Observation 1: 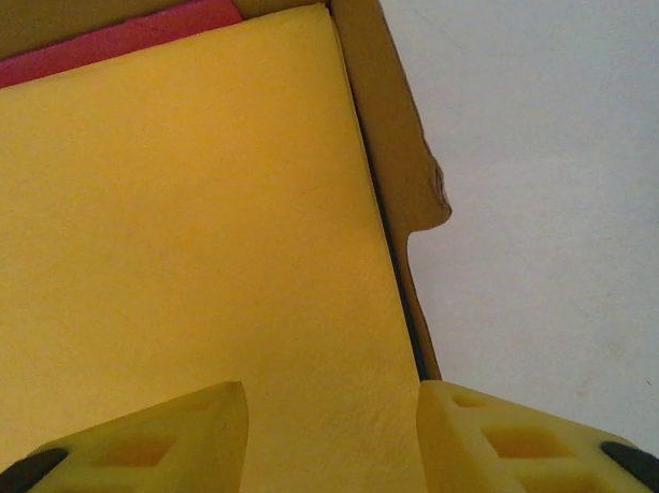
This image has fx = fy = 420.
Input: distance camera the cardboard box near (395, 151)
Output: 9.1 centimeters.
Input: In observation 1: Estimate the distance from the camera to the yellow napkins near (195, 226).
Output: 11.0 centimeters.
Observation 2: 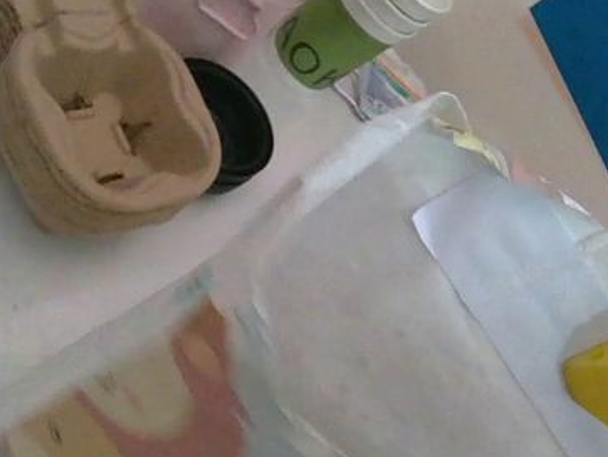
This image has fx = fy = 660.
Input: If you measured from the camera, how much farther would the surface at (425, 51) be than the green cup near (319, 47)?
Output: 25.4 centimeters.
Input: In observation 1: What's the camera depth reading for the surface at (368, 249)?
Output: 11.1 centimeters.
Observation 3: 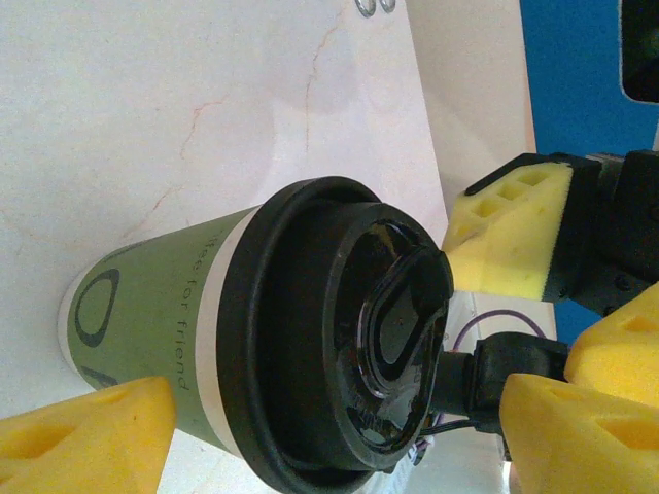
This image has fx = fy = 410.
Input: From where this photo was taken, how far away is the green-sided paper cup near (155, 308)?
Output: 10.6 centimeters.
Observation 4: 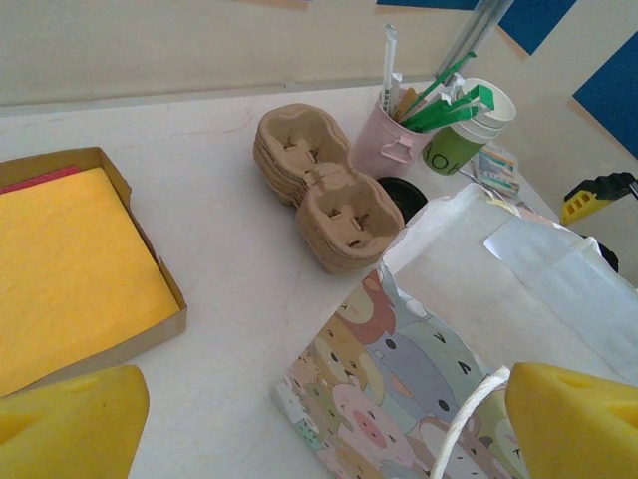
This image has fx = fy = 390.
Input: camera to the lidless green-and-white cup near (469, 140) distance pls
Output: 56.5 centimeters.
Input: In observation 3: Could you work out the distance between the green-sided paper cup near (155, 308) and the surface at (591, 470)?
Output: 9.9 centimeters.
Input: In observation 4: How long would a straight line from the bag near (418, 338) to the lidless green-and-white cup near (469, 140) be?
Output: 46.3 centimeters.
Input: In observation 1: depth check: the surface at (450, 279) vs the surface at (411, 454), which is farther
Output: The surface at (450, 279).
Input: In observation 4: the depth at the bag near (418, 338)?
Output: 17.9 centimeters.
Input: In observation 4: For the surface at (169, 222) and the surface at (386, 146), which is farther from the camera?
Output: The surface at (386, 146).
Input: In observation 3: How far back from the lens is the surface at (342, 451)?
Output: 9.0 centimeters.
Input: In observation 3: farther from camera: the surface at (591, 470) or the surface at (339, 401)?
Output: The surface at (339, 401).
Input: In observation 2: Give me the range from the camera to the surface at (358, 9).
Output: 51.5 centimeters.
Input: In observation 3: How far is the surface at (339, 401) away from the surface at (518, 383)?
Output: 3.8 centimeters.
